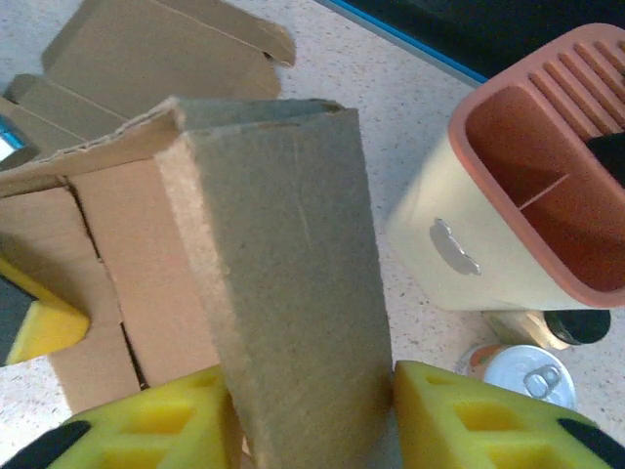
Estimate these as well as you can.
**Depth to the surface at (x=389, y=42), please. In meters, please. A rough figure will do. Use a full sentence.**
From the lens, the surface at (x=389, y=42) is about 0.45 meters away.

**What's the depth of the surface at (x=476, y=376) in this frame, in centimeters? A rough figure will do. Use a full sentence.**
In camera coordinates, the surface at (x=476, y=376) has a depth of 32 centimeters.

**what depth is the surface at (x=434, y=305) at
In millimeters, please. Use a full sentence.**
The depth of the surface at (x=434, y=305) is 379 millimeters.

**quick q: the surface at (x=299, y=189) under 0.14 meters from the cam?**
Yes.

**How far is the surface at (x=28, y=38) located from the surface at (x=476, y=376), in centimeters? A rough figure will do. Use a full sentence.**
Measured point to point, the surface at (x=28, y=38) and the surface at (x=476, y=376) are 59 centimeters apart.

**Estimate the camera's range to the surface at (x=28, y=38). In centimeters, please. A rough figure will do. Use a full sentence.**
Looking through the camera, the surface at (x=28, y=38) is about 43 centimeters away.

